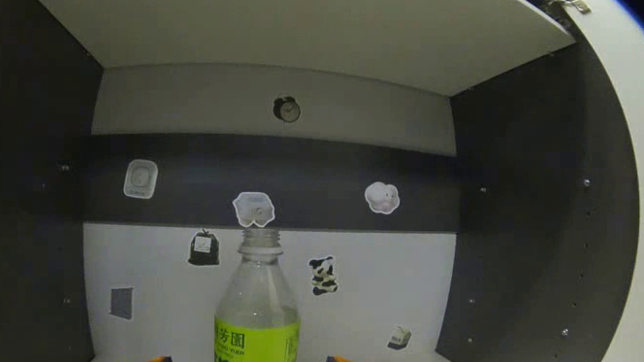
**How far does the point at (245, 213) lie from the point of view of this shot, in cm? Digits only.**
33.5

**What's the 3D distance the point at (305, 200) to the point at (35, 223), in cm? Digits only.**
28.6

**What's the depth of the point at (35, 223) in this frame, in cm? Digits only.**
18.1

**Say the depth of the point at (305, 200). (in cm) Digits only.**
35.7

**If you stretched a string from the point at (298, 291) straight to the point at (219, 254), how long would it be, in cm? Digits only.**
10.5

